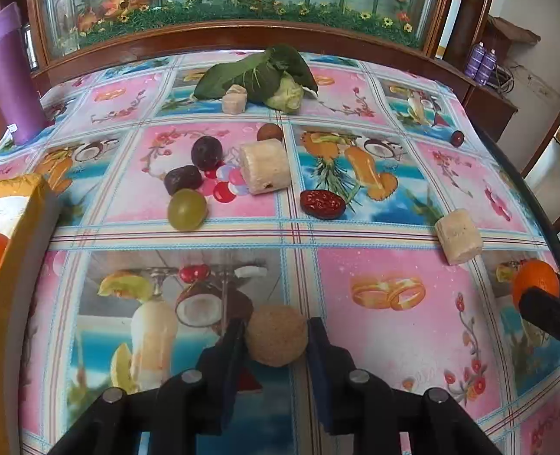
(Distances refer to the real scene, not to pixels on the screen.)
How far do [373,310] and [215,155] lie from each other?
0.15 metres

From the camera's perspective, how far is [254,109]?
0.27 metres

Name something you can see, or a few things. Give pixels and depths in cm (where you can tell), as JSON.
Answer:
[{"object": "patterned tablecloth", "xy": [386, 340], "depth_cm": 12.8}, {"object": "round tan fruit", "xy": [276, 334], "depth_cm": 10.6}, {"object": "leafy cabbage", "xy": [274, 80], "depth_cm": 23.8}, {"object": "green grape", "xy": [187, 209], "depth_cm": 14.8}, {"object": "flower panel", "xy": [235, 2]}, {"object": "purple tumbler", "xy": [11, 76]}]

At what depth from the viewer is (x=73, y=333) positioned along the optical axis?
0.11 metres

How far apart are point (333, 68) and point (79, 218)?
0.37 metres

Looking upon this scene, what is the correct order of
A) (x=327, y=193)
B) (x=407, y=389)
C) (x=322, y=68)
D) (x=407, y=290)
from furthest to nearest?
1. (x=322, y=68)
2. (x=327, y=193)
3. (x=407, y=290)
4. (x=407, y=389)

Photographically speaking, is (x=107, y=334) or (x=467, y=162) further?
(x=467, y=162)

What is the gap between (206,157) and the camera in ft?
0.60

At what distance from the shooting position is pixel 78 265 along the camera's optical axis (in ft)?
0.44

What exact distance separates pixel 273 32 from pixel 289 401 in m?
1.15

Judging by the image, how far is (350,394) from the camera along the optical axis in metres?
0.07

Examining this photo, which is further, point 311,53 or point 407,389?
point 311,53

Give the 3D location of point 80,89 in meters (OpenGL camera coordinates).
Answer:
(-0.322, 0.241, -0.304)

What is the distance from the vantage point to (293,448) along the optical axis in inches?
3.56

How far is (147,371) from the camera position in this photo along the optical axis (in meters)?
0.10

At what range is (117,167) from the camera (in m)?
0.19

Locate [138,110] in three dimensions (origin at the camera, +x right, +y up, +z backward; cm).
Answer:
(-16.3, 14.2, -26.0)

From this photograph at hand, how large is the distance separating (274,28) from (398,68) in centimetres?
58.4
